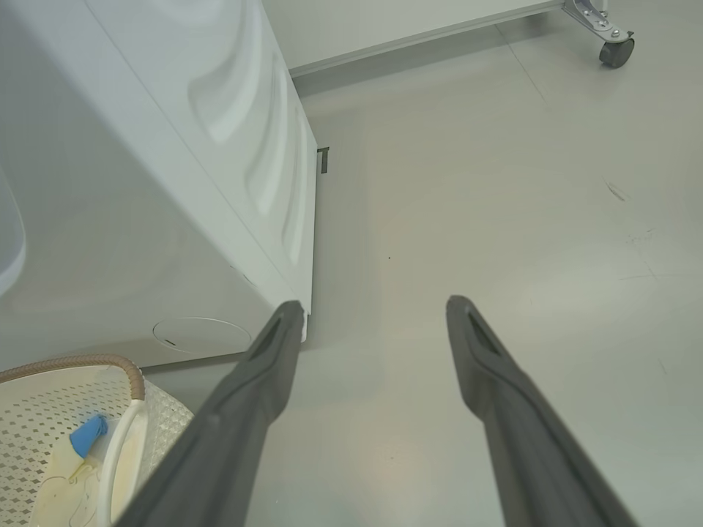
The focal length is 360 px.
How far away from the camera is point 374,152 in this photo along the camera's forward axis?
0.712m

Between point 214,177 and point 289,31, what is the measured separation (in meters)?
0.601

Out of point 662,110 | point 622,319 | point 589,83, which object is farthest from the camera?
point 589,83

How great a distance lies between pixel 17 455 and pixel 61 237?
377 mm

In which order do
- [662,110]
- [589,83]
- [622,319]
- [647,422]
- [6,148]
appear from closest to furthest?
[6,148] < [647,422] < [622,319] < [662,110] < [589,83]

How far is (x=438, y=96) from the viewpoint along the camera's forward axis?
76.9cm

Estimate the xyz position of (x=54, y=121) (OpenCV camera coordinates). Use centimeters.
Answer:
(-16.9, -8.1, 21.3)

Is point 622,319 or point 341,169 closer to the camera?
point 622,319

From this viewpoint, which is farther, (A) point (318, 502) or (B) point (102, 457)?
(B) point (102, 457)

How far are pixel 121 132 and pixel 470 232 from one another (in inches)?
17.63

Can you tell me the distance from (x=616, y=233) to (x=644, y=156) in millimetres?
168

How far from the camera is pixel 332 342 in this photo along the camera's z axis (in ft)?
1.625

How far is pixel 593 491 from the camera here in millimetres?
58

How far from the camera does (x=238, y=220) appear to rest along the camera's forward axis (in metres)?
0.348

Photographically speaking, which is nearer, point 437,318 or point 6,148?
point 6,148

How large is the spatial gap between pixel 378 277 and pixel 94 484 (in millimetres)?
427

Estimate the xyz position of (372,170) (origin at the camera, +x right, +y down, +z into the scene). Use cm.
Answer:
(4.1, -17.4, 68.4)

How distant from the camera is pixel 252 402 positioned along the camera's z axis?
0.254 ft

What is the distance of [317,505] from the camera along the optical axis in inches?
15.26

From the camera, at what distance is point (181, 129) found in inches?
11.17

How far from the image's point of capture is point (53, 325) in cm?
41.1

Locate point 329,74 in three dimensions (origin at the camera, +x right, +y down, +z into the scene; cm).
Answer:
(-5.5, -49.5, 95.7)

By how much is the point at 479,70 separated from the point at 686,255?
1.867 ft
